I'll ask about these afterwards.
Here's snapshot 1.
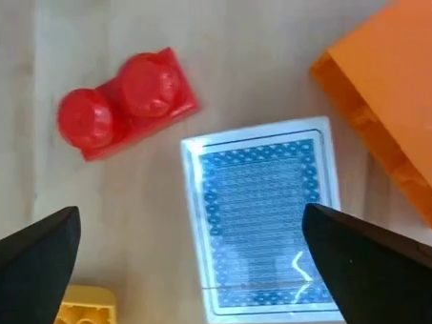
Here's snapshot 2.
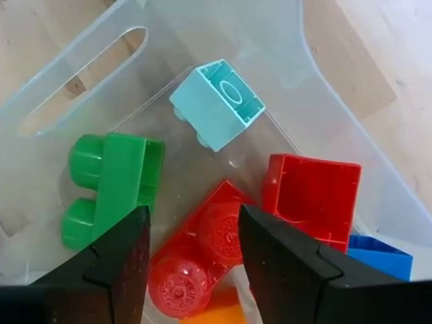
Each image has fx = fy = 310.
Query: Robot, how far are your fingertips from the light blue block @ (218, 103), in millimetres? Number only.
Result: 51
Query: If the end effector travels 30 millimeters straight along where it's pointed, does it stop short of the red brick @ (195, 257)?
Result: no
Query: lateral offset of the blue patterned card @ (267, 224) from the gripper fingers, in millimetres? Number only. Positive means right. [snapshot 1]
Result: 33
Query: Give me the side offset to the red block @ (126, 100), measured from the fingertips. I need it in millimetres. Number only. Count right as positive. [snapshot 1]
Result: -29
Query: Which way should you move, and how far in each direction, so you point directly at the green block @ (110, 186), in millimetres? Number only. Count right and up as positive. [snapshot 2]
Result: [-37, 1]
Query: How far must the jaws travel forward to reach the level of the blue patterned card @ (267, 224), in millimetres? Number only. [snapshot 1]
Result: 27
